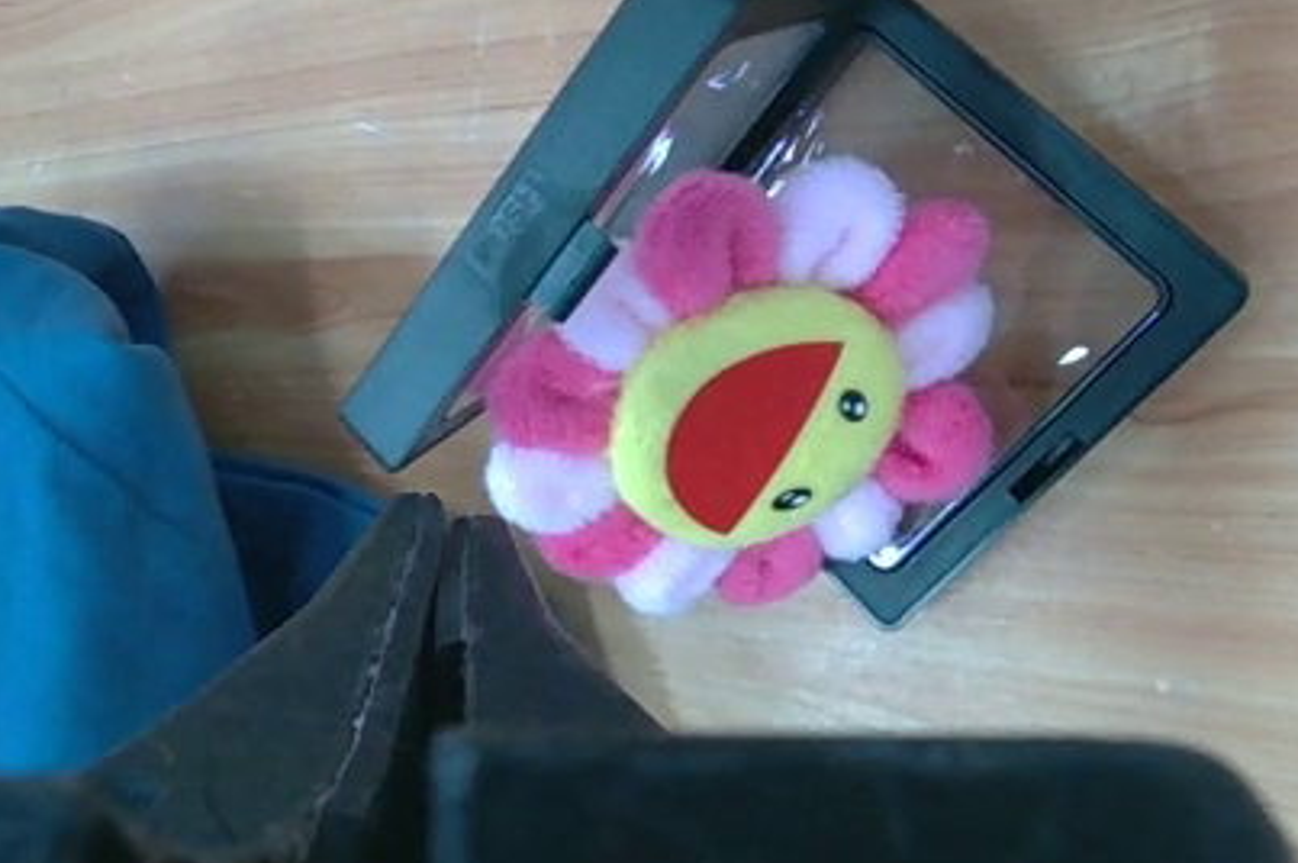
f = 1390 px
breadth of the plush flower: 6.3 cm
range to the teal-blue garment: 20.3 cm
